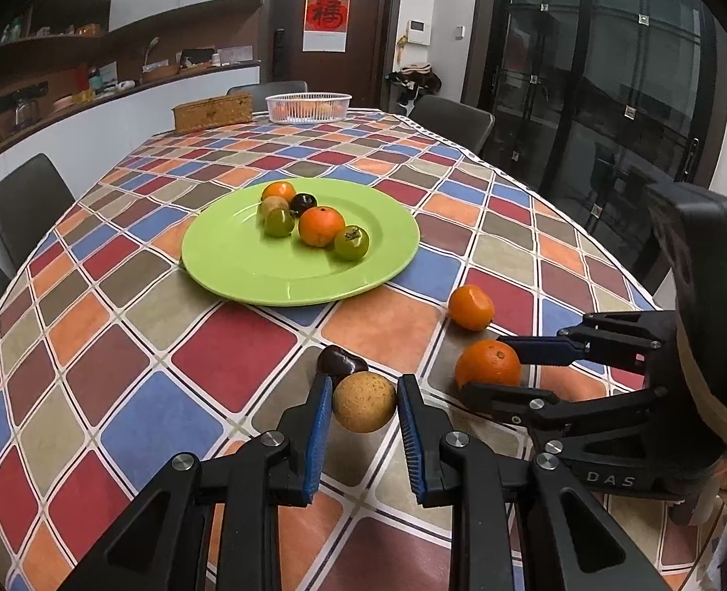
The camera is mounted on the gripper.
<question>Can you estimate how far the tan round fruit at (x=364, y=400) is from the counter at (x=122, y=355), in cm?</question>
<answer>18 centimeters</answer>
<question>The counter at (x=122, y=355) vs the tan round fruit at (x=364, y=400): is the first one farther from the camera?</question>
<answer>Yes</answer>
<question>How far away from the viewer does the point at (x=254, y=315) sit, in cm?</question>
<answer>20 centimeters</answer>
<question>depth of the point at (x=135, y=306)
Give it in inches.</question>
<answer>8 inches</answer>
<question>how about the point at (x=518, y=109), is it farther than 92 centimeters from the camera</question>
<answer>Yes</answer>
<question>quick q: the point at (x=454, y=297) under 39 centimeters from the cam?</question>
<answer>Yes</answer>
